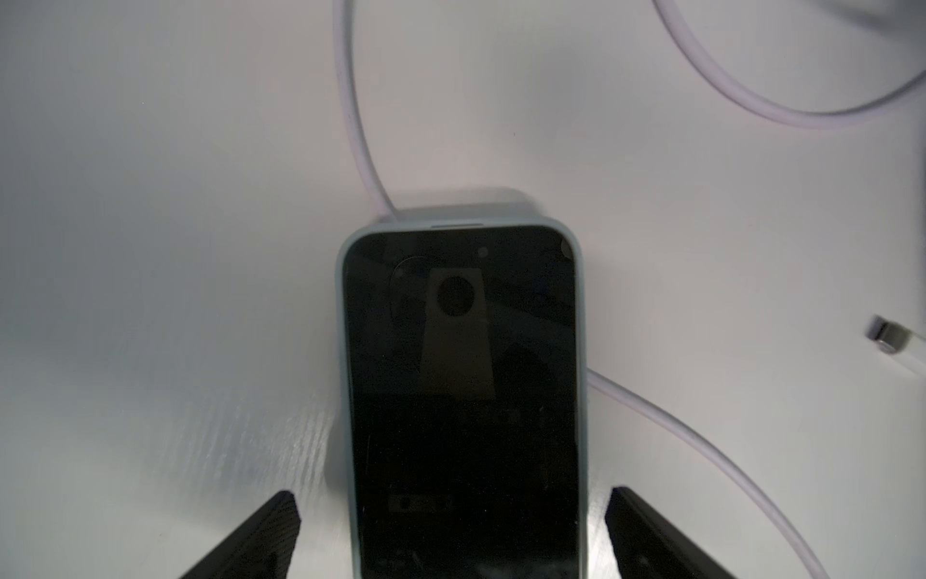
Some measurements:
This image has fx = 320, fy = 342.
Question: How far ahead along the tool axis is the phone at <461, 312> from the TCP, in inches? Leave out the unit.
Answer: 0.8

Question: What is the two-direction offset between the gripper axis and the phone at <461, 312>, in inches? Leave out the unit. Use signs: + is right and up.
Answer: (0.1, 1.8)

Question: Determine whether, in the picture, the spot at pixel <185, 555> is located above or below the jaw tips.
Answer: below

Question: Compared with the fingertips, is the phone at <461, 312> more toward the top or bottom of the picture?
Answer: top

